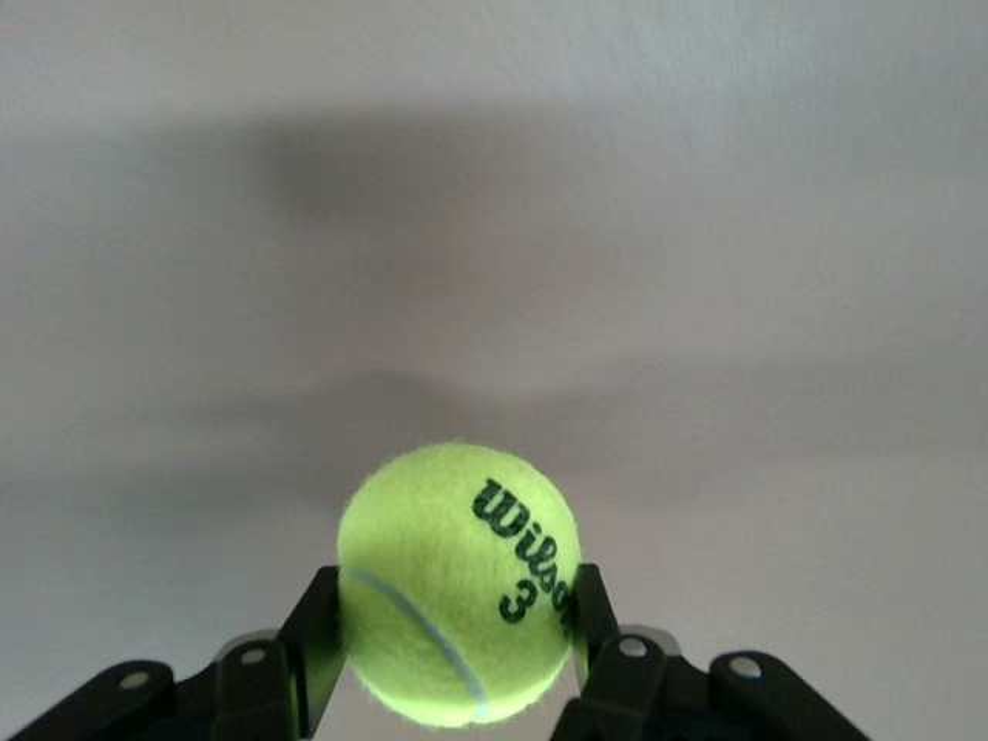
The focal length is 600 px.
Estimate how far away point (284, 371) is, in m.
0.23
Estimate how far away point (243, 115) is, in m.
0.19
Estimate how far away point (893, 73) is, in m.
0.18
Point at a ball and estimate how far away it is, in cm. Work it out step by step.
Position in the image: (457, 547)
Edges: (340, 585), (571, 585)
Span in the image = 571 - 340 = 231 px
Physical span: about 5.6 cm
Distance = focal length * physical span / span in the image = 600 * 5.6 / 231 = 14.5 cm
